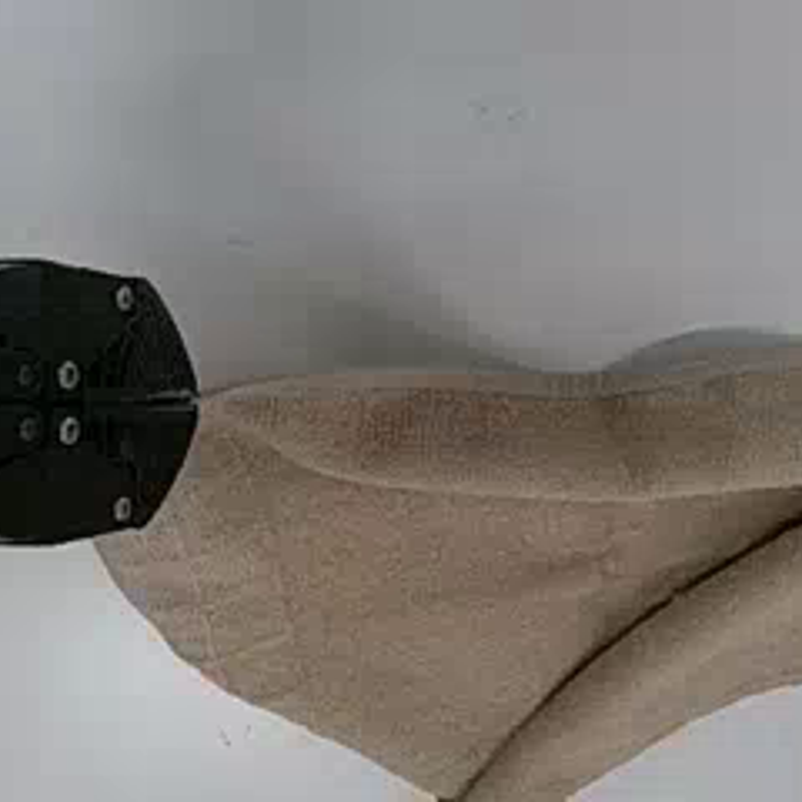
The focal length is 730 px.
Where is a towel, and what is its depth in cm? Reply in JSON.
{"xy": [492, 566], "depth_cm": 29.8}
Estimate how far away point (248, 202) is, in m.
0.307
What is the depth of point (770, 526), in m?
0.308
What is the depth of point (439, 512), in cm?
29.1
